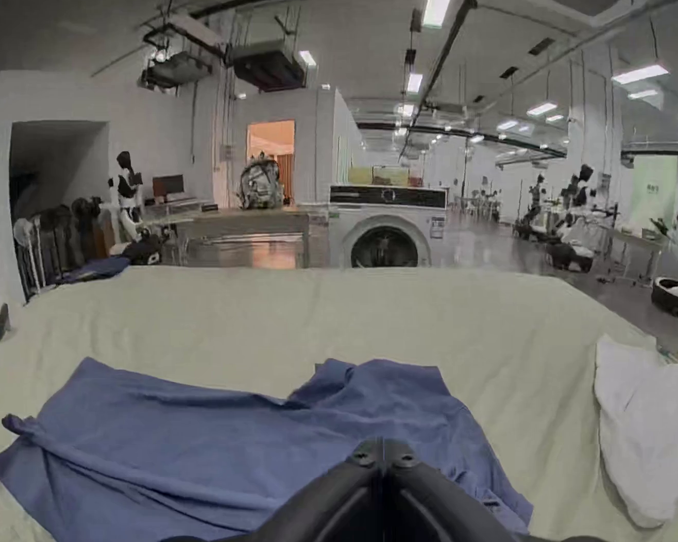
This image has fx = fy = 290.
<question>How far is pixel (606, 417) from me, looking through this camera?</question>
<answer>About 0.238 m.</answer>
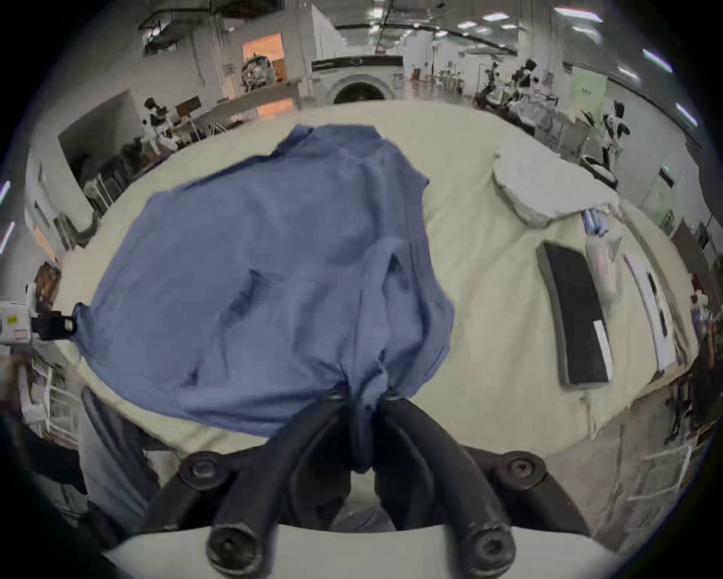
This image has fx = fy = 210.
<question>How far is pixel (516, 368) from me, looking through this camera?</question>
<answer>About 0.137 m.</answer>
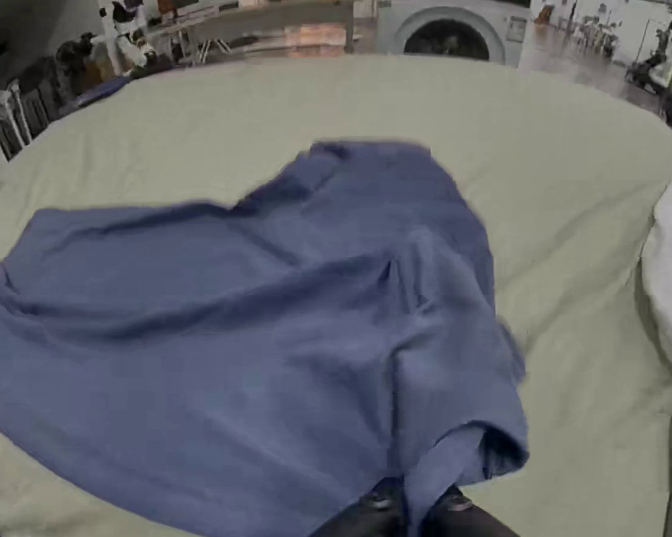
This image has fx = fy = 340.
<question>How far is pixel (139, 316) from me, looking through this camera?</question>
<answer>About 0.283 m.</answer>
